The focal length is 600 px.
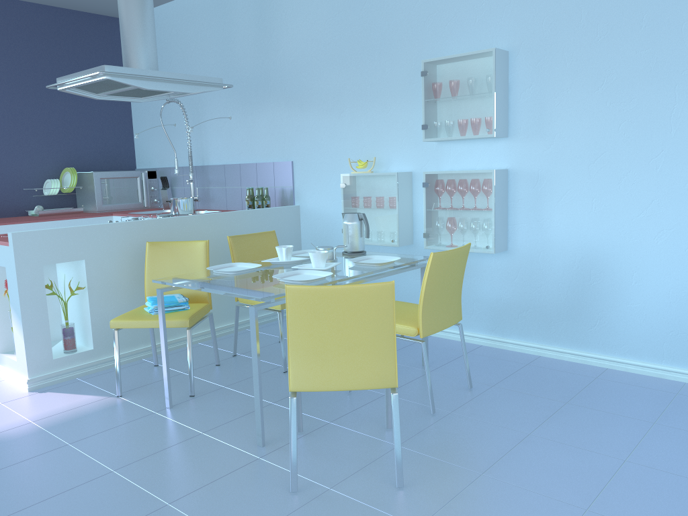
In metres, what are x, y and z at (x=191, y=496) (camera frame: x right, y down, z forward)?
(-0.50, 0.79, 1.96)

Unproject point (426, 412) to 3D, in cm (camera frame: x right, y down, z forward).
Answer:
(36, 67, 257)

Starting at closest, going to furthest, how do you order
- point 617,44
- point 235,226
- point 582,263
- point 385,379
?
point 385,379, point 617,44, point 582,263, point 235,226

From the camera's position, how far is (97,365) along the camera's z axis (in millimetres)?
3253

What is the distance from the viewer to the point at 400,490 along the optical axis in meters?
1.96

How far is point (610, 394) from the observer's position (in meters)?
2.71

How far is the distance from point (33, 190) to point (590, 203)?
14.4ft

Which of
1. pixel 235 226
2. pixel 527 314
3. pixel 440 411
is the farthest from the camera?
pixel 235 226

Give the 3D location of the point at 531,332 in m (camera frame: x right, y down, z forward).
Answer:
(1.04, 0.42, 3.30)

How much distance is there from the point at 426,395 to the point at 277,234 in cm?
186

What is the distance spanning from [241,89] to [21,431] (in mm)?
2966

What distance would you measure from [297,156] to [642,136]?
2299mm

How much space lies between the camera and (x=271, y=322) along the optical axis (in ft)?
13.7

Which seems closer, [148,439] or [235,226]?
[148,439]

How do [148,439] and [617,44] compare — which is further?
[617,44]

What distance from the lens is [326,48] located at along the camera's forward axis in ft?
13.1

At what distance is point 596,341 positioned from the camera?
307 cm

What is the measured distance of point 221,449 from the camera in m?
2.30

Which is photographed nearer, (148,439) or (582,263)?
(148,439)

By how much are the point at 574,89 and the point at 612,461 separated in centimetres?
180

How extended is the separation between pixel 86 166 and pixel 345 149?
2703 mm

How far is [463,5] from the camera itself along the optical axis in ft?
10.9

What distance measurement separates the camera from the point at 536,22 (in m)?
3.06
